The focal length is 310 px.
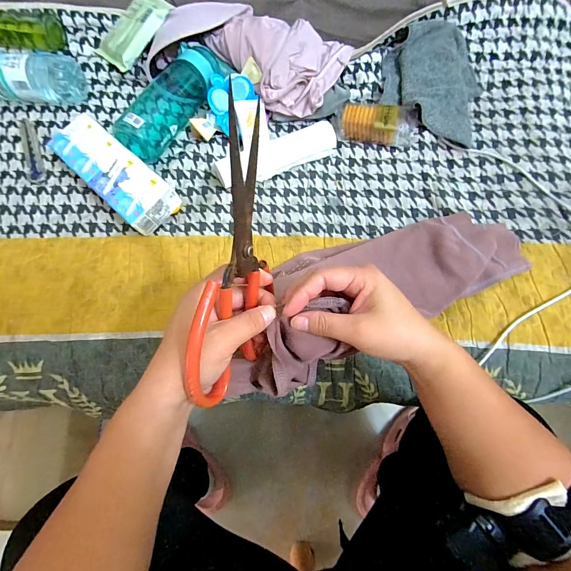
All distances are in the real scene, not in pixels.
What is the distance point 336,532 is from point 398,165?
73.9 cm

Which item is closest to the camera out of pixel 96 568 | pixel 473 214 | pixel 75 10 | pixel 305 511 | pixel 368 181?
pixel 96 568

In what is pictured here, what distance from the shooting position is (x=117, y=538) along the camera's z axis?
21.6 cm

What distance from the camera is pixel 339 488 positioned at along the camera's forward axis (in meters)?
0.689

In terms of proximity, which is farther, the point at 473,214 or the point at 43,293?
the point at 473,214

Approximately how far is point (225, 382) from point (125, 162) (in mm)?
349

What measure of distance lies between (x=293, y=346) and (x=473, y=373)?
143mm

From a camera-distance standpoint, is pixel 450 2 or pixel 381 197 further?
pixel 450 2

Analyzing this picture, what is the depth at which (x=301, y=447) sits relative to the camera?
0.721m

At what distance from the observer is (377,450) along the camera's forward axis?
0.682 meters

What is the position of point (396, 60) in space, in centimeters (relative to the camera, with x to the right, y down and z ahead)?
(19.5, -39.8, 54.6)

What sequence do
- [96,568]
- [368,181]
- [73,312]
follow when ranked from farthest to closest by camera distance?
[368,181] → [73,312] → [96,568]

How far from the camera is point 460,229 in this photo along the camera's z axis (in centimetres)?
40.5

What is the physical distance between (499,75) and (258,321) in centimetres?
61.7

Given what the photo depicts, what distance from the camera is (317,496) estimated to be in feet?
2.259

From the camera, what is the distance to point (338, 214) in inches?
18.35

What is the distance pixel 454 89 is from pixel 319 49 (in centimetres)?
23.1

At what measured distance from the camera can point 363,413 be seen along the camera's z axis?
0.715 meters

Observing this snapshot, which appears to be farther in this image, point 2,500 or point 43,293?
point 2,500

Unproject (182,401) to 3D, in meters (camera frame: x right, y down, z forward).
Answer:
(-0.075, 0.085, 0.226)

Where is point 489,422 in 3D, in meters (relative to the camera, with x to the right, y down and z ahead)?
(0.157, 0.106, 0.239)

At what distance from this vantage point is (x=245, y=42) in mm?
492

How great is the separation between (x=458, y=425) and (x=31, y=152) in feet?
2.161
